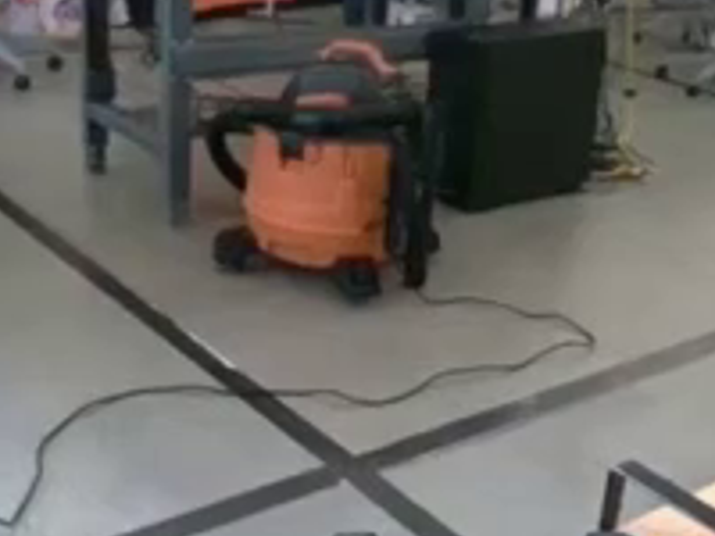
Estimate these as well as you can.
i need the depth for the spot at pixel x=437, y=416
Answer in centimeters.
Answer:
Its depth is about 269 cm.
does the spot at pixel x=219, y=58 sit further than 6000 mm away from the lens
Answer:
no
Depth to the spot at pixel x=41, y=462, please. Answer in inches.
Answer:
94 in.
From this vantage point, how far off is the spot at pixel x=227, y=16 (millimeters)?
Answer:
Looks like 3742 mm.
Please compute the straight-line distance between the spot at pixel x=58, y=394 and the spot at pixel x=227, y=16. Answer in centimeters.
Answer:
Estimated: 155 cm.
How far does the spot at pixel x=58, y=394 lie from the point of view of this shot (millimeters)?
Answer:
The depth is 2658 mm.
